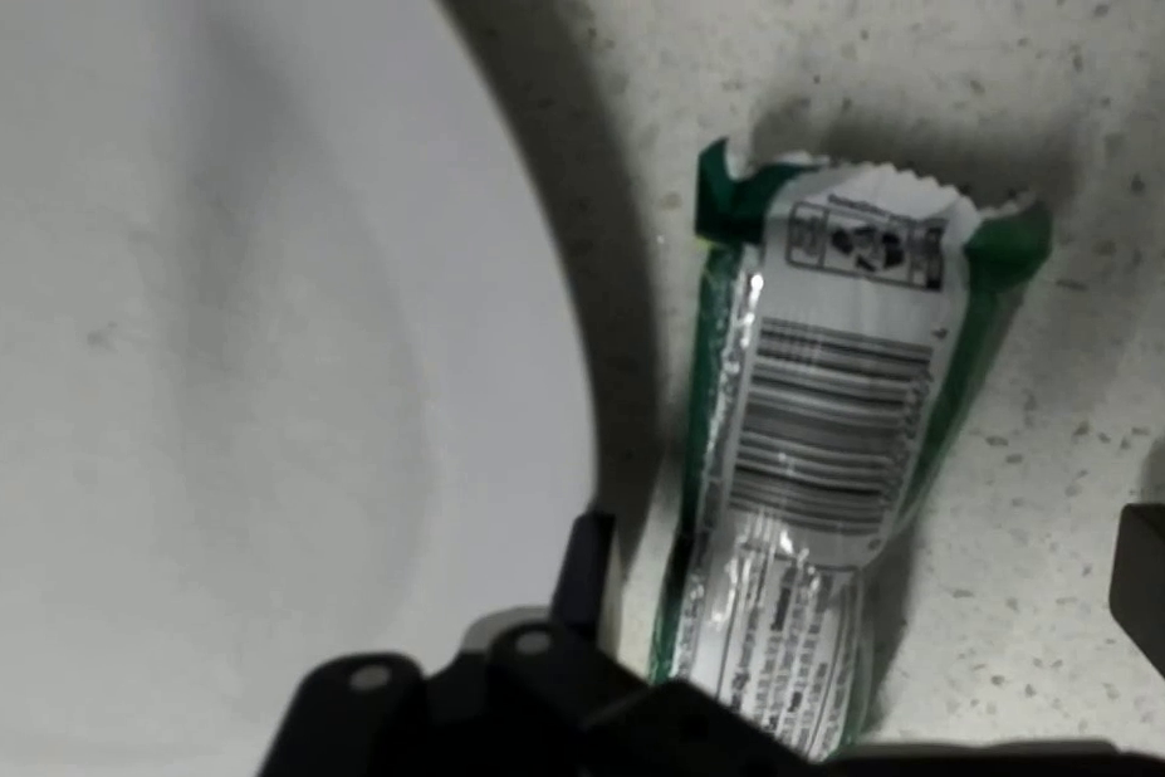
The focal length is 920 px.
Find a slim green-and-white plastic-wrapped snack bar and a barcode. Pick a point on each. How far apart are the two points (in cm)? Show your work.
Slim green-and-white plastic-wrapped snack bar: at (870, 272), depth ≈ 12.8 cm
Barcode: at (836, 391), depth ≈ 13.4 cm
Difference in the image plane ≈ 1.7 cm
Depth difference = 13.4 − 12.8 = 0.6 cm
Distance = √(difference in the image plane² + depth difference²) = √(1.7² + 0.6²) = 1.8 cm
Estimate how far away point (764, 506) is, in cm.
14.3
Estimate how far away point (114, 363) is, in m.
0.165
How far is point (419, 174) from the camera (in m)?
0.138
